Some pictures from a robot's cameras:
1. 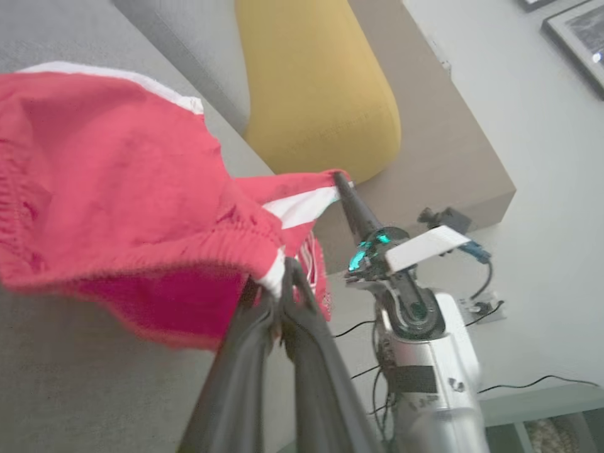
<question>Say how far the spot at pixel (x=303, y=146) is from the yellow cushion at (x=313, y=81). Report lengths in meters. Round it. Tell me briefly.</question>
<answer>Around 0.19 metres.</answer>
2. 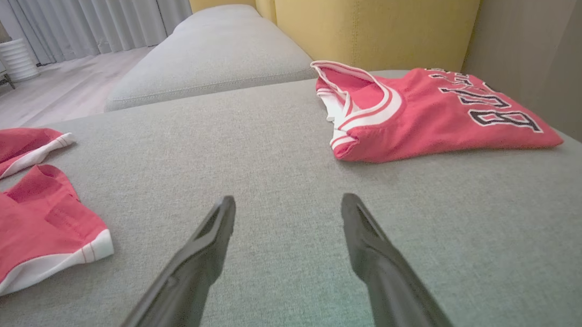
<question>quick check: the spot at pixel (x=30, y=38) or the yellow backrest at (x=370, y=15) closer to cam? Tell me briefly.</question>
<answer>That's the yellow backrest at (x=370, y=15).</answer>
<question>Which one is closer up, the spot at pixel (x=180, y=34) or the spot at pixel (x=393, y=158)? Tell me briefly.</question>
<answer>The spot at pixel (x=393, y=158).</answer>
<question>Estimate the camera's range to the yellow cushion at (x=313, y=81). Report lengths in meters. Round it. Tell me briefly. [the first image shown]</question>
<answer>0.83 metres from the camera.</answer>
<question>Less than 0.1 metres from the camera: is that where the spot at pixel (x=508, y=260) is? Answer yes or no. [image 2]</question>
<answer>no</answer>
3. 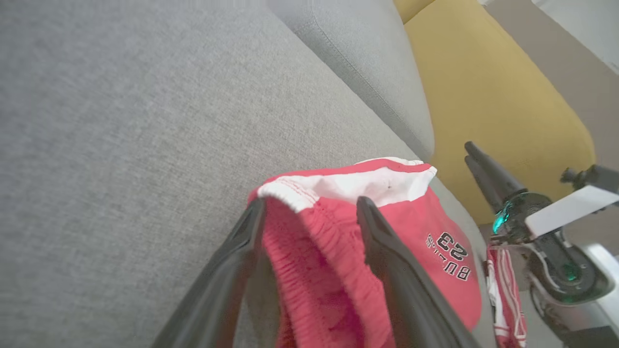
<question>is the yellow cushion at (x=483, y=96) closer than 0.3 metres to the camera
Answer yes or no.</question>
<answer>no</answer>
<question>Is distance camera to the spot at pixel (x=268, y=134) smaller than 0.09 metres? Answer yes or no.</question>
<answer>no</answer>
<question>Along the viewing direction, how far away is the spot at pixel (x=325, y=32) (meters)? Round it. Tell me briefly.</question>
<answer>Somewhere near 0.46 metres.</answer>
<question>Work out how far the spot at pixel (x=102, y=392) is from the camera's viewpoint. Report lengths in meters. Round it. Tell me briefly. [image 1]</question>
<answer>About 0.17 metres.</answer>
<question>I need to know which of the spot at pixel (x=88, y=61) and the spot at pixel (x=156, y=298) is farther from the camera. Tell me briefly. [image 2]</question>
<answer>The spot at pixel (x=88, y=61) is further.</answer>
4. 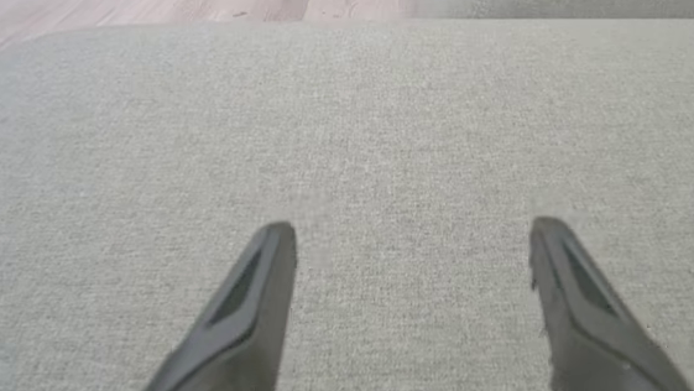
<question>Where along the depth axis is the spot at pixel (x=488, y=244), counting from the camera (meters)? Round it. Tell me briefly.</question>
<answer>Depth: 0.24 metres.</answer>
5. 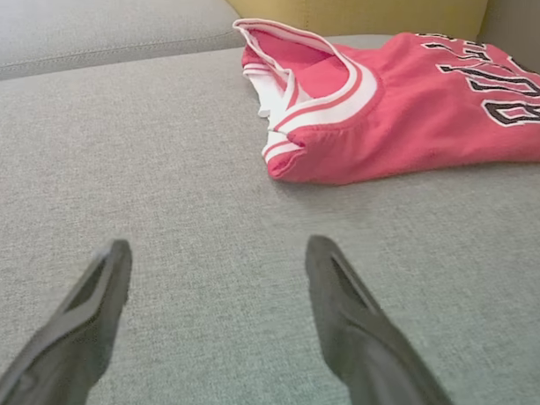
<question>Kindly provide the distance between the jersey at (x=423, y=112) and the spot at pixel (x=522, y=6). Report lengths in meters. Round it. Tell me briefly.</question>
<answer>approx 0.51 metres</answer>
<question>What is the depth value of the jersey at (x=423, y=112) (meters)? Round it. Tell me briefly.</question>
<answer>I'd estimate 0.27 metres.</answer>
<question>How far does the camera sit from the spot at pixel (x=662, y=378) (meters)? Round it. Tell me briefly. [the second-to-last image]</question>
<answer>Depth: 0.07 metres.</answer>
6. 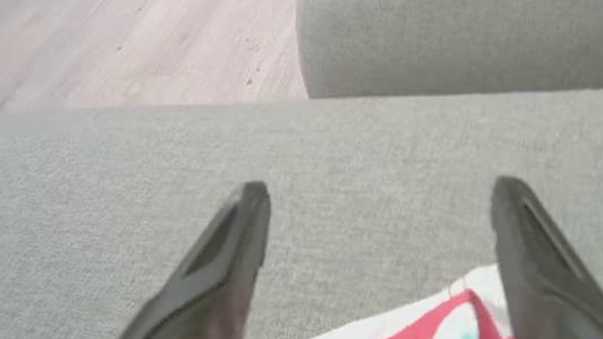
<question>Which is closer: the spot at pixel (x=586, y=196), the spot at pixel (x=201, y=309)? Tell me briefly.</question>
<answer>Pretty sure it's the spot at pixel (x=201, y=309).</answer>
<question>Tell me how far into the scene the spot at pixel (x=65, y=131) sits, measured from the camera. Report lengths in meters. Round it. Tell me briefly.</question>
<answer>Around 0.33 metres.</answer>
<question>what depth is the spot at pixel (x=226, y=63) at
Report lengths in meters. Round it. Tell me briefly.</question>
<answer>I'd say 1.03 metres.</answer>
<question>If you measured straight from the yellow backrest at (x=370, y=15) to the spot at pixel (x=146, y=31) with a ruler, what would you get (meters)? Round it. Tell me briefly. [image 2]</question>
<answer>Roughly 3.70 metres in a straight line.</answer>
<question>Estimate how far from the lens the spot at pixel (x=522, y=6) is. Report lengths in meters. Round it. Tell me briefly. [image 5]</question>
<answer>0.65 metres from the camera.</answer>
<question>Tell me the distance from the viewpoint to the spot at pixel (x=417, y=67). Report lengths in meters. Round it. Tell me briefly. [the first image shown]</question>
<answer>That's 1.12 metres.</answer>
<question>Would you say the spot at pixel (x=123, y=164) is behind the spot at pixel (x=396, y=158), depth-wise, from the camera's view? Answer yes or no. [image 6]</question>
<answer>yes</answer>
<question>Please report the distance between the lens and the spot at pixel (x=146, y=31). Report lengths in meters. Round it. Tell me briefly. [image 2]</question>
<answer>About 3.36 metres.</answer>
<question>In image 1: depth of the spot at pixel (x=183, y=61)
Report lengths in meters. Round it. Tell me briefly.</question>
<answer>It's roughly 0.57 metres from the lens.</answer>
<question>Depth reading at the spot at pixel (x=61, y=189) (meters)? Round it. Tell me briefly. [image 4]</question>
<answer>0.29 metres or so.</answer>
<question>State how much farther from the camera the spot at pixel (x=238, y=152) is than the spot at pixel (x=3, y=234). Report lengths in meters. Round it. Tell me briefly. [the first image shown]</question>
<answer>About 0.41 metres.</answer>
